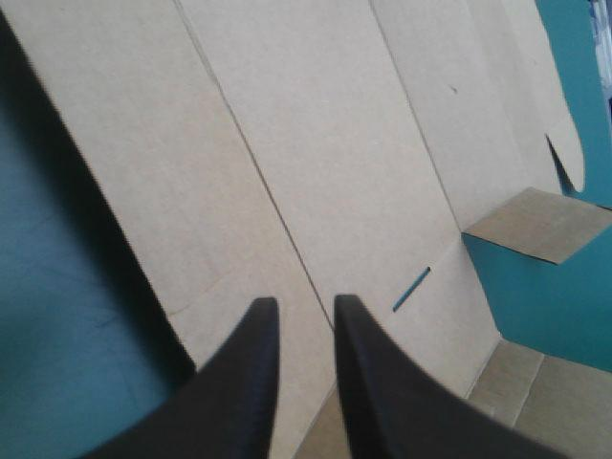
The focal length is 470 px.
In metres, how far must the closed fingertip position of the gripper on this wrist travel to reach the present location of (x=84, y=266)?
0.126

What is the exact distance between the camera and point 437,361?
1.190 feet

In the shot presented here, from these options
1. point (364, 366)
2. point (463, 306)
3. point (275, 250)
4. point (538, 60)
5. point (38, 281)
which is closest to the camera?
point (364, 366)

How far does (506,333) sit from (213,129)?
0.341m

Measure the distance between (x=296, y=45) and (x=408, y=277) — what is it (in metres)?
0.185

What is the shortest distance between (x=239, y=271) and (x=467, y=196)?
0.258m

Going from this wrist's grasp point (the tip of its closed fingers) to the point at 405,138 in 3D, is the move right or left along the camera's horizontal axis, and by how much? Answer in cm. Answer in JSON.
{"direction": "right", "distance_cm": 8.2}

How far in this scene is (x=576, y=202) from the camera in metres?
0.419

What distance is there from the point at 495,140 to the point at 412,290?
0.215m

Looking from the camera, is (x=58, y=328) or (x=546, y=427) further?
(x=546, y=427)

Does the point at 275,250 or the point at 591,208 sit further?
the point at 591,208

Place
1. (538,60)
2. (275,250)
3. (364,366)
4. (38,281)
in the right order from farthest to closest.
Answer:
1. (538,60)
2. (275,250)
3. (38,281)
4. (364,366)

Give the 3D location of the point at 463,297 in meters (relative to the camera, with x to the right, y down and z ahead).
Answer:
(0.136, 0.078, 0.400)

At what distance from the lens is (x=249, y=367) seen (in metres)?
0.084

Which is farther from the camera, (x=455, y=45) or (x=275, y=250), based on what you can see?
(x=455, y=45)

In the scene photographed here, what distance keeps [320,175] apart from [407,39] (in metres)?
0.174

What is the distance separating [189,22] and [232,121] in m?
0.057

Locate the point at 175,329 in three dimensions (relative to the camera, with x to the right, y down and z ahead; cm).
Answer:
(-6.0, 5.8, 22.4)

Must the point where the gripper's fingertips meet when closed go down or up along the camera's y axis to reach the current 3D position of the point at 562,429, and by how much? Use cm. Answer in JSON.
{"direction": "down", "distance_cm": 13.2}

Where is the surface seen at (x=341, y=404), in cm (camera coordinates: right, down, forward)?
(0.9, 4.6, 10.9)

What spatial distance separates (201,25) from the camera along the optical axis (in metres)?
0.263

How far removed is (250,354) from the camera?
88 millimetres

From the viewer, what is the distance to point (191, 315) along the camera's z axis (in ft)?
0.759

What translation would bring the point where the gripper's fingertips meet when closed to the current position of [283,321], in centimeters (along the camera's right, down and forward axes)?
(-1.2, 3.4, 14.9)

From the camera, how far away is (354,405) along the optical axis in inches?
3.53

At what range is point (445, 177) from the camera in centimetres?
40.9

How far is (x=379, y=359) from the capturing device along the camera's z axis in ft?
0.280
